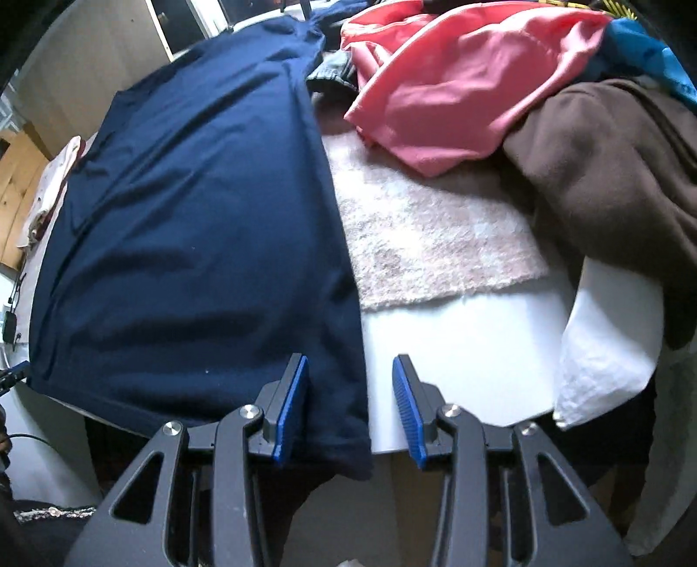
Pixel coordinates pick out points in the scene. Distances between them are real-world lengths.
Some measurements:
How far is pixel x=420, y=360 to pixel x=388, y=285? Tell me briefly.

43 mm

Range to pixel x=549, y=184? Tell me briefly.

Somewhere near 98 mm.

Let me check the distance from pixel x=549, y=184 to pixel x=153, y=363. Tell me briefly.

Around 251 mm.

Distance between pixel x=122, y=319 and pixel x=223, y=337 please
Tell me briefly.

My estimate is 91 mm.

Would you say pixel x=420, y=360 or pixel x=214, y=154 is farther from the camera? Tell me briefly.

pixel x=214, y=154

